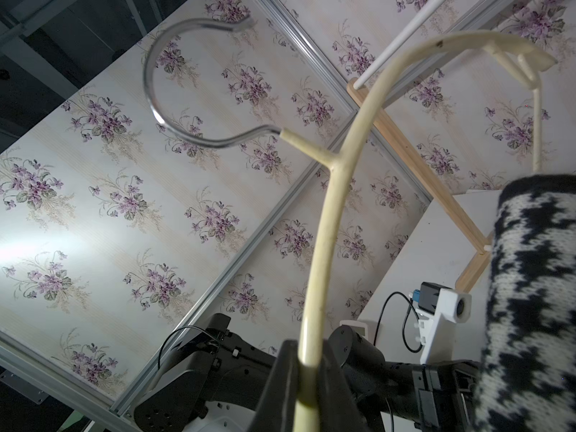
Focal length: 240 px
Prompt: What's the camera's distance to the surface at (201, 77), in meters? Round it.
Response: 0.69 meters.

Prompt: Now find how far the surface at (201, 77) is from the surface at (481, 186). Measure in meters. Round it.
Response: 0.86 meters.

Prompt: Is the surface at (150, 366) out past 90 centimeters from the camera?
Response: No.

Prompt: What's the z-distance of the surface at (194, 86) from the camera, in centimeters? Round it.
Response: 69 centimeters.

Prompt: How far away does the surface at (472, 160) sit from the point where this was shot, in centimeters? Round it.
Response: 65 centimeters.

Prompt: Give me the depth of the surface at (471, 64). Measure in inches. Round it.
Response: 20 inches.

